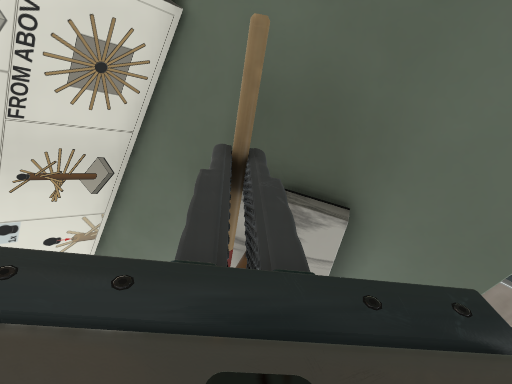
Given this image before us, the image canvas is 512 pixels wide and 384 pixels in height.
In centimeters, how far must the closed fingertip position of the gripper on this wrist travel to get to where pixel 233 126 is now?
17.5

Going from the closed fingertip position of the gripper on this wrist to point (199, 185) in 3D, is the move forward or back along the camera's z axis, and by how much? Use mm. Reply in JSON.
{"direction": "back", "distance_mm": 66}

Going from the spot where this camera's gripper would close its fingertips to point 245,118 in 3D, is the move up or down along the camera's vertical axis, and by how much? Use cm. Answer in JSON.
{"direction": "up", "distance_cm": 2.2}

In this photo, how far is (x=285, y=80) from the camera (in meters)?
0.33

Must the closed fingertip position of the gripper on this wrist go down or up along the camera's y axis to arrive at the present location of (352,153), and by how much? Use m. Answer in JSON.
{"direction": "up", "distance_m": 0.023}

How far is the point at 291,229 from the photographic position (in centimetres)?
12.1

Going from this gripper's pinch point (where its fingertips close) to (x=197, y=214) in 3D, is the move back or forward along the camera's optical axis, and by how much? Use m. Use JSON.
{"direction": "back", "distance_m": 0.088}

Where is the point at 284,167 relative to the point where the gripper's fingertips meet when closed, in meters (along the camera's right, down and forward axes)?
(0.046, -0.010, 0.164)

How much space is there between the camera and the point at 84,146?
38.1 centimetres

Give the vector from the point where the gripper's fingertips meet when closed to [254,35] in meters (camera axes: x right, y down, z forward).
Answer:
(0.011, -0.059, -0.050)

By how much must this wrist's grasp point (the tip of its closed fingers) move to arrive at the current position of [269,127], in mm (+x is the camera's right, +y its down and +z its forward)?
(28, -55, 151)

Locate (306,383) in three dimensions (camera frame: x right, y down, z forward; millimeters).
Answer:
(9, 33, 54)

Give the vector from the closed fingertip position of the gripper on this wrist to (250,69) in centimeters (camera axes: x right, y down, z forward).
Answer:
(0.9, -4.5, -4.3)

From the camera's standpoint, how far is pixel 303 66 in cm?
32.2

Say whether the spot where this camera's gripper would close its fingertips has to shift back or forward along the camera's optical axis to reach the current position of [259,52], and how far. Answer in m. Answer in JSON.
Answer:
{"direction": "back", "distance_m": 0.047}

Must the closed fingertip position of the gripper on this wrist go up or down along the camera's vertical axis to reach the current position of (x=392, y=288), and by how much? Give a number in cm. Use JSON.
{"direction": "down", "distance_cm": 4.4}

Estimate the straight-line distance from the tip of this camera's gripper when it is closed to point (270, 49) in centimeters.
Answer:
17.8

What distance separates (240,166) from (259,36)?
0.07m
